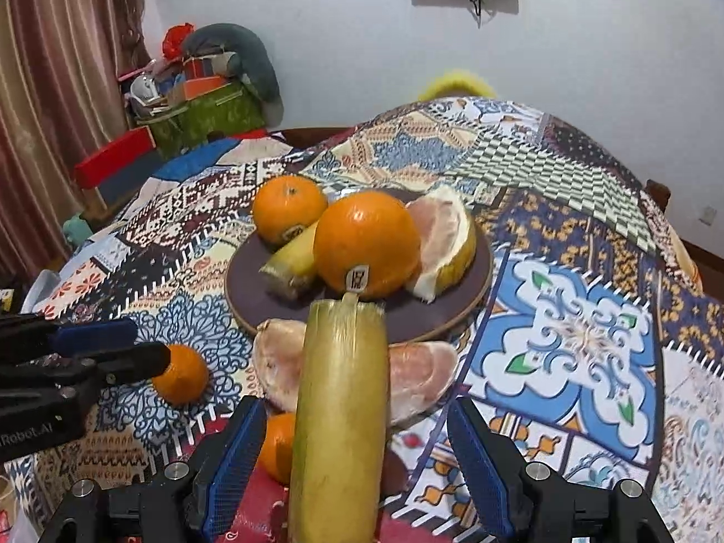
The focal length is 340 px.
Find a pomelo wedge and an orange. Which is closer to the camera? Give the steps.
Pomelo wedge: at (445, 226), depth ≈ 22.4 cm
Orange: at (365, 248), depth ≈ 18.0 cm
Depths: 18.0 < 22.4
Answer: orange
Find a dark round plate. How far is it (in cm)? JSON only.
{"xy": [412, 319], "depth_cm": 20.2}
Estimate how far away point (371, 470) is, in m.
0.12
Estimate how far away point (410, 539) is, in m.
0.12
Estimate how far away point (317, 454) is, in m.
0.12
